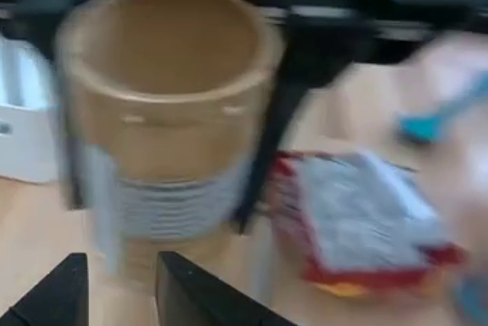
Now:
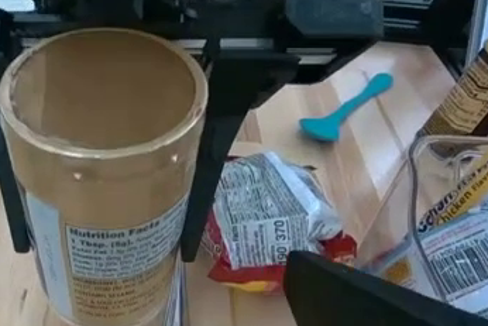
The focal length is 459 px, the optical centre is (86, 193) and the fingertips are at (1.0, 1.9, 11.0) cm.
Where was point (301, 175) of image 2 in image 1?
[400, 177]
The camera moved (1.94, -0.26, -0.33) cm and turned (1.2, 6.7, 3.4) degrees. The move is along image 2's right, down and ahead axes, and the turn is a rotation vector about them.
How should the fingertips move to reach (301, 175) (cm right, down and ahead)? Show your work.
Same point in image 1: (400, 177)
Lens distortion: small, but the point shifts too little to triangulate reliably
Depth: about 31.1 cm
Right of the camera = (x - centre x) * depth / focal length = (301 - 86) * 31.1 / 459 = 14.6 cm
Down from the camera = (y - centre y) * depth / focal length = (175 - 193) * 31.1 / 459 = -1.2 cm
Offset = (right, down, depth) - fingertips = (14.6, -1.2, 31.1) - (1.0, 1.9, 11.0) = (13.6, -3.1, 20.1) cm
If I closed now, would that point be between the fingertips? no
